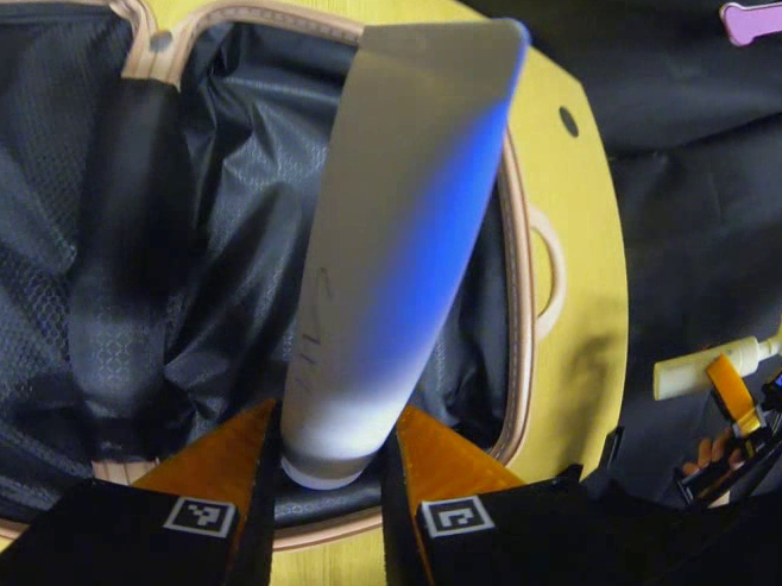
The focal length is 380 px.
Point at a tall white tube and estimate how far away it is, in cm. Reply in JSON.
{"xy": [399, 239], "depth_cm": 6.1}
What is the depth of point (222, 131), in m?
0.20
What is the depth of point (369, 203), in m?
0.06
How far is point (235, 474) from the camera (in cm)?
7.7
